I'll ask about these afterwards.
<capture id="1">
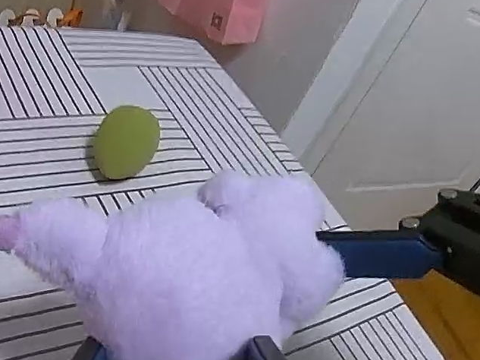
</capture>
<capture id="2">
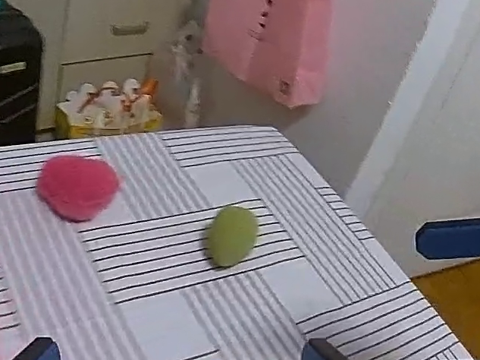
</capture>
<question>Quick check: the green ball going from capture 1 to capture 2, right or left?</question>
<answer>right</answer>
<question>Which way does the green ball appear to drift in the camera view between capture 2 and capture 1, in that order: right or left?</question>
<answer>left</answer>
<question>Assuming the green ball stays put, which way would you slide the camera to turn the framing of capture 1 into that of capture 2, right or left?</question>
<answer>left</answer>
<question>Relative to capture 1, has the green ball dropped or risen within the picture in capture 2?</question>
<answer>dropped</answer>
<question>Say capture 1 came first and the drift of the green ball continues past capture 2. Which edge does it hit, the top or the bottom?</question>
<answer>the bottom</answer>
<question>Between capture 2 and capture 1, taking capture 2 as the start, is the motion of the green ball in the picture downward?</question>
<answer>no</answer>
